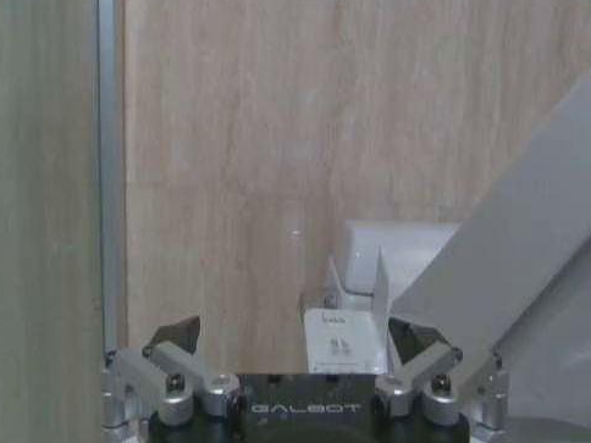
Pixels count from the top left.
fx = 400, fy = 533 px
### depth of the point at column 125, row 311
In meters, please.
That's 0.692 meters.

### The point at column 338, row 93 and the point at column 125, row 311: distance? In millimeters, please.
Estimated: 471 millimeters.

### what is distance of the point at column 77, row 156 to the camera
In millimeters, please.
Maybe 638 millimeters.

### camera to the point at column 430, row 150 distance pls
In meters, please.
Somewhere near 0.718 meters.

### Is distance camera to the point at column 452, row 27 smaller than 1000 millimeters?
Yes

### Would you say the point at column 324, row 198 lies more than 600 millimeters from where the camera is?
Yes

